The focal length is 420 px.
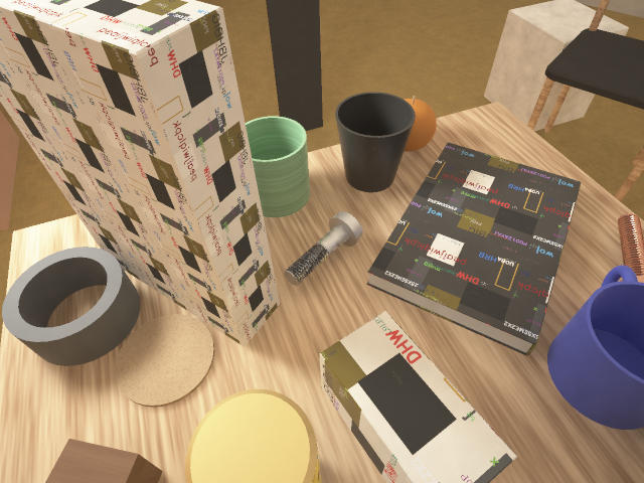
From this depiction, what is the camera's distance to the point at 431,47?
251.2cm

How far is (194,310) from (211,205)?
172mm

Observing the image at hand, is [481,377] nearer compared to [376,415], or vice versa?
[376,415]

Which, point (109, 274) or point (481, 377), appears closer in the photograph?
point (481, 377)

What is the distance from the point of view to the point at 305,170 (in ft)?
1.572

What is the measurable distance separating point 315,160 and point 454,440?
38.9 centimetres

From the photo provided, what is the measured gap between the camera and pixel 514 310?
387 mm

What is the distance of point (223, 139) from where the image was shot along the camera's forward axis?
0.251 meters

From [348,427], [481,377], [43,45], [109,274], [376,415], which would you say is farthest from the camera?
[109,274]

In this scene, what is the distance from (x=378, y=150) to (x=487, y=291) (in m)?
0.185

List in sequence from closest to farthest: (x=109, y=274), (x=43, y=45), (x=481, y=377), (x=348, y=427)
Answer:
(x=43, y=45) < (x=348, y=427) < (x=481, y=377) < (x=109, y=274)

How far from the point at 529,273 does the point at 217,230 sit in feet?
0.998

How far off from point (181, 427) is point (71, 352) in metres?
0.119

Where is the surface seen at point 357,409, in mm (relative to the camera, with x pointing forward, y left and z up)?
(292, -25, -116)

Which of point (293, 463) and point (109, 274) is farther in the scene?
point (109, 274)

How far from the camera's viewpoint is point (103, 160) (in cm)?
28.1

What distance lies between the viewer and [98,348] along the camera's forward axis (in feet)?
1.255

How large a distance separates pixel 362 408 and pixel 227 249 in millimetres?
145

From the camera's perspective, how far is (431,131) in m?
0.536

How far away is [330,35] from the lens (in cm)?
264.9

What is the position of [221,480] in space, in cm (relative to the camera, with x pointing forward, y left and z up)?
(22.6, 5.4, -12.8)

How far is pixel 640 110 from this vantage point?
2049 millimetres

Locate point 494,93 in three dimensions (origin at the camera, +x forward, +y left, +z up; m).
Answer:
(2.076, -0.848, 0.729)
